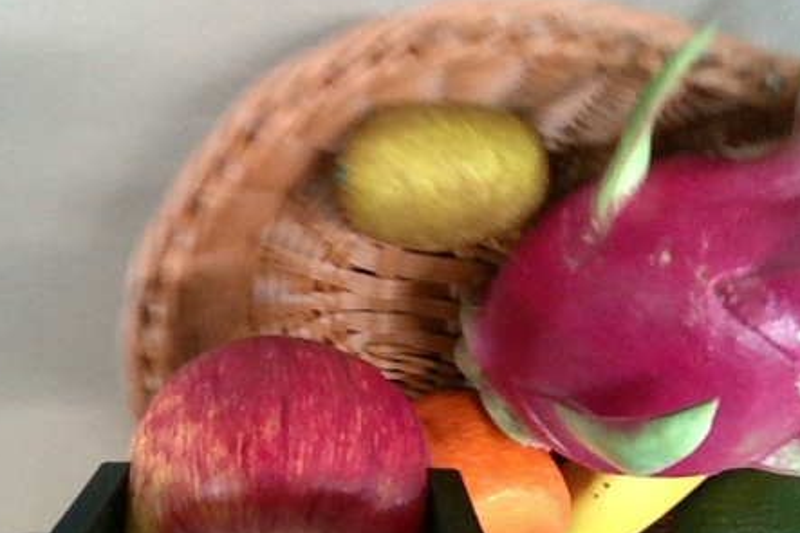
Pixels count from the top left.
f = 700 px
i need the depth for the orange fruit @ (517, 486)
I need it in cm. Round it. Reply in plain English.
It's roughly 24 centimeters from the lens.
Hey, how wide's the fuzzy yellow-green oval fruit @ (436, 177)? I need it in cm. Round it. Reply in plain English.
Looks like 5 centimeters.
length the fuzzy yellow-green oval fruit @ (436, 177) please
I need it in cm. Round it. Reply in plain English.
6 centimeters.
